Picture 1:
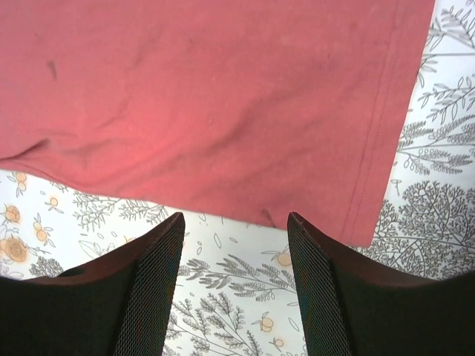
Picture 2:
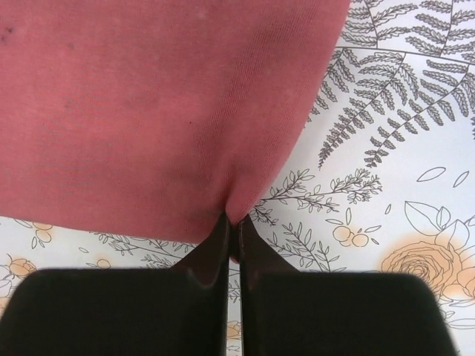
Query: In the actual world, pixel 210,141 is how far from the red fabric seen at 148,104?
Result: 3.0 centimeters
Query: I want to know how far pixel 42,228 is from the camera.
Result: 17.0 centimeters
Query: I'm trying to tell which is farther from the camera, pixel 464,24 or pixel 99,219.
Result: Pixel 99,219
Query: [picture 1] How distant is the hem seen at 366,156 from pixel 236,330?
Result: 17.9 centimeters
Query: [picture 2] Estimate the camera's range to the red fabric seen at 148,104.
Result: 12.4 centimeters
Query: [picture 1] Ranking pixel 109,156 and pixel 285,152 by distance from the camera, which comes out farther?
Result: Pixel 109,156
